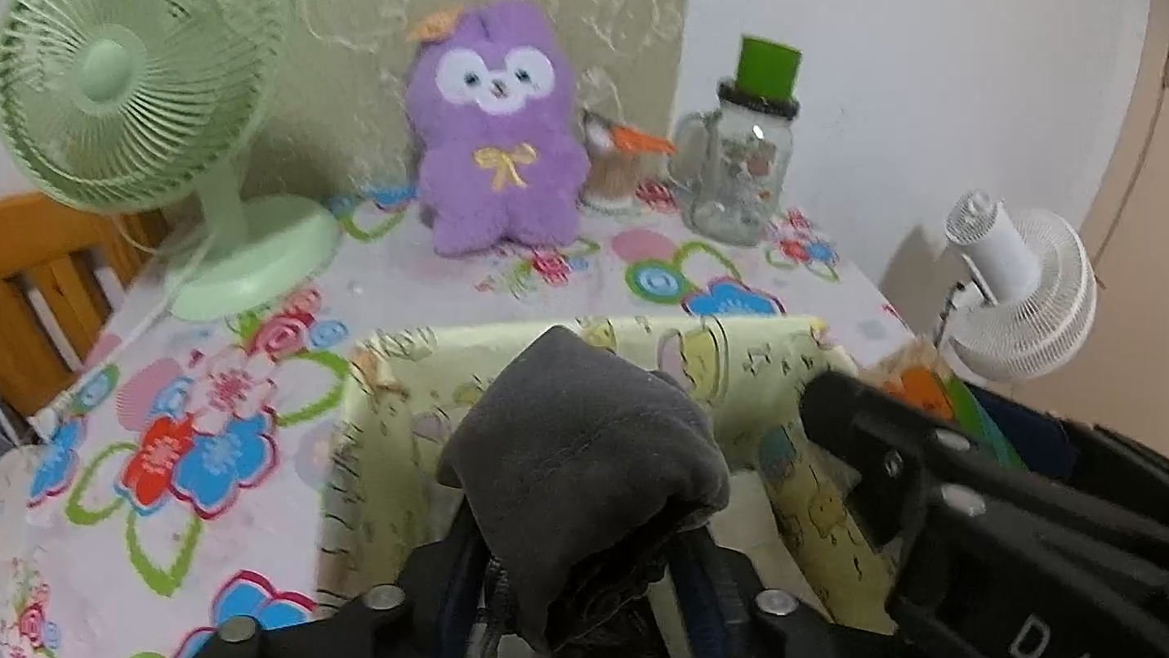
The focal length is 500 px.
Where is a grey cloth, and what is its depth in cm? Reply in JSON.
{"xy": [579, 460], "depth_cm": 9.0}
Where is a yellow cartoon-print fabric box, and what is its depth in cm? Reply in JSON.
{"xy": [416, 382], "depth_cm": 18.2}
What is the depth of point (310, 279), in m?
0.351
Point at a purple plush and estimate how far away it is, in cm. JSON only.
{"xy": [488, 95], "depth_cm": 33.1}
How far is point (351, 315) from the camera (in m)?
0.326
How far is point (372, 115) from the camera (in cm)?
40.5
